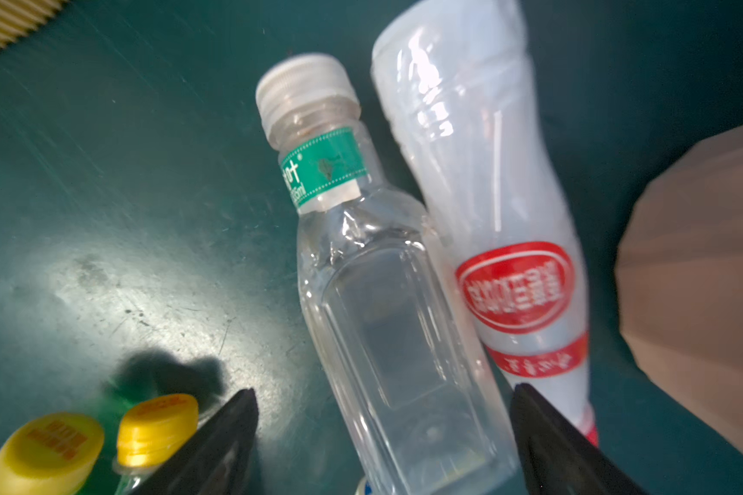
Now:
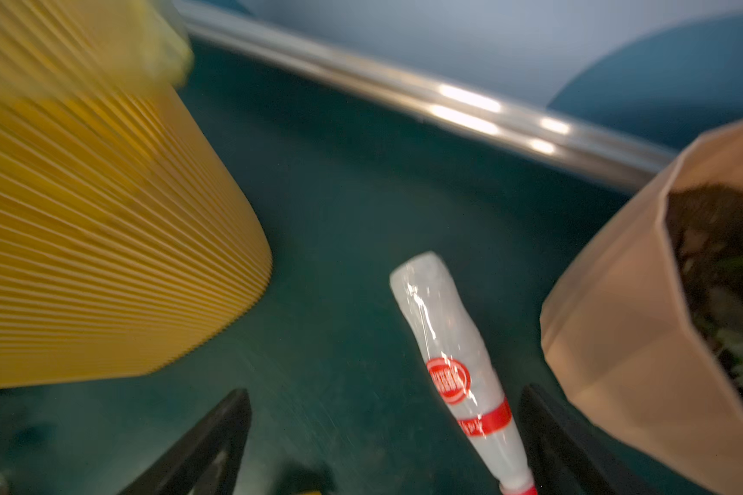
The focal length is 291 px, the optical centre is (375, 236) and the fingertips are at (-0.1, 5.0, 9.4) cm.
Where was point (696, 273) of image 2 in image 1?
out of view
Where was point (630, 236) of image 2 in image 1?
out of view
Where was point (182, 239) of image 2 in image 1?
out of view
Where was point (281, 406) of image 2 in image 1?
[124, 258]
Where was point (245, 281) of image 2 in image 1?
out of view
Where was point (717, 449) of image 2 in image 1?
out of view
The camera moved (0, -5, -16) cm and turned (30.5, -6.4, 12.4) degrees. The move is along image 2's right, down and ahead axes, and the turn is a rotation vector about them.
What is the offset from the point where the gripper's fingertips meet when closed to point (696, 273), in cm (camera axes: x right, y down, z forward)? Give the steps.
Same point in image 1: out of view, so can't triangulate
Depth ≈ 19.5 cm
Right of the camera = (x - centre x) * depth / focal length = (696 - 375) * 19.5 / 291 = 21.5 cm
Down from the camera = (y - centre y) * depth / focal length = (273 - 236) * 19.5 / 291 = 2.5 cm
From the fingertips = (right, down, depth) - fingertips = (21.5, 2.5, 19.5) - (-0.1, 5.0, 9.4) = (21.6, -2.5, 10.1) cm
Would closing now pinch that exact spot? no
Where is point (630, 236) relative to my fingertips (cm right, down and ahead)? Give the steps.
Same point in image 1: out of view, so can't triangulate
Depth ≈ 16.0 cm
Right of the camera = (x - centre x) * depth / focal length = (630 - 375) * 16.0 / 291 = 14.0 cm
Down from the camera = (y - centre y) * depth / focal length = (236 - 236) * 16.0 / 291 = 0.0 cm
From the fingertips = (right, down, depth) - fingertips = (14.0, 0.0, 16.0) - (-0.1, 5.0, 9.4) = (14.1, -5.0, 6.6) cm
Would closing now pinch that exact spot? no
